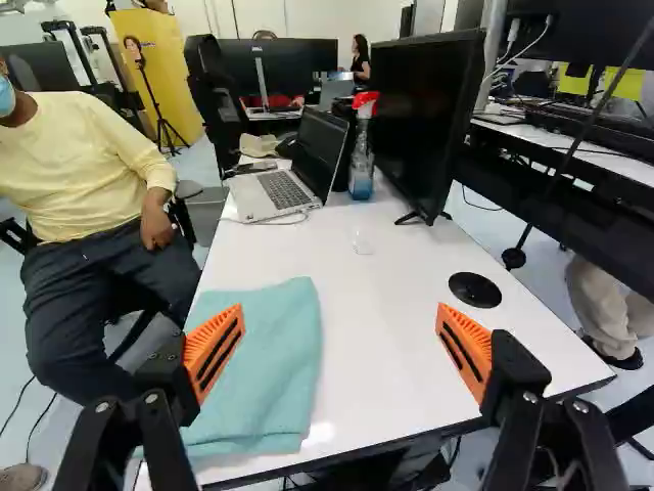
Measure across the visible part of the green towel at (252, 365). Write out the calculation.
Actual span ~ 23.4 cm
Edge pixels: (249, 454), (256, 290)
Span in the image = sqrt((256 - 249)**2 + (454 - 290)**2) = 164 px
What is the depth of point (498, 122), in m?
0.609
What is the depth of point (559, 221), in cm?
49.4
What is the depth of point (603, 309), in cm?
87.0
